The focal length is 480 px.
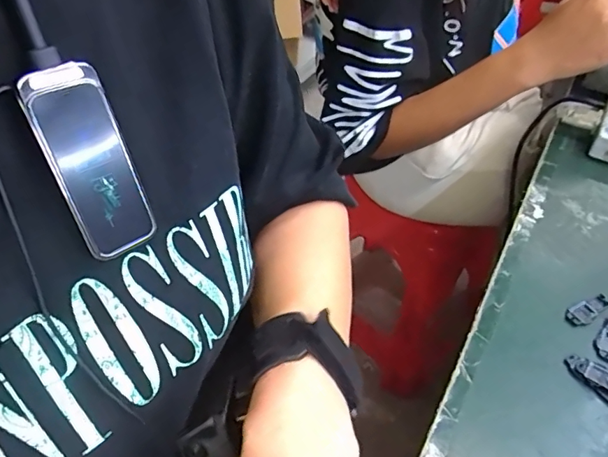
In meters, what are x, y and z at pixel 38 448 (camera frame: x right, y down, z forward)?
(-0.097, 0.080, 0.177)

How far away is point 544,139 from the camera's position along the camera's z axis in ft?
1.687

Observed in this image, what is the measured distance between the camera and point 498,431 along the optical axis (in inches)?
11.54

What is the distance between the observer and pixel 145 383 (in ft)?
0.657

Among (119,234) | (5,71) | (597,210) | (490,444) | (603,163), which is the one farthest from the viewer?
(603,163)

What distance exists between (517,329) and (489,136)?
42.0 centimetres

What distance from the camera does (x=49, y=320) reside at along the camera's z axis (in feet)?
0.567

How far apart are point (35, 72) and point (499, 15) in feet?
2.492

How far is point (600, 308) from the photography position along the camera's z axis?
35.7 centimetres

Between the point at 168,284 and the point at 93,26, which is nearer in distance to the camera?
the point at 93,26

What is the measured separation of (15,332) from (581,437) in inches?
12.28

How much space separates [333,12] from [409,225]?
37.8 centimetres

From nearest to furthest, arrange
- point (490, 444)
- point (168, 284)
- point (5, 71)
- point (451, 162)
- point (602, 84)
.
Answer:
point (5, 71) → point (168, 284) → point (490, 444) → point (602, 84) → point (451, 162)

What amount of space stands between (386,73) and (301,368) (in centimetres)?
46.0

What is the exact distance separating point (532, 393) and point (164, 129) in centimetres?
27.9

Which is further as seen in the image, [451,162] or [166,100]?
[451,162]

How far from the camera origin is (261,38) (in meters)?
0.248

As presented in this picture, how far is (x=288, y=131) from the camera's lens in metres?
0.294

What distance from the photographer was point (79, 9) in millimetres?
175

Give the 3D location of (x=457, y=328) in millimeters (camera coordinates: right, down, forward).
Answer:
(270, 176, 842)

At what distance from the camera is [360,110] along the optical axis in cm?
62.7

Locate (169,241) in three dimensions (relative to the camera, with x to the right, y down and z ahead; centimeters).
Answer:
(-5.5, 0.5, 19.9)
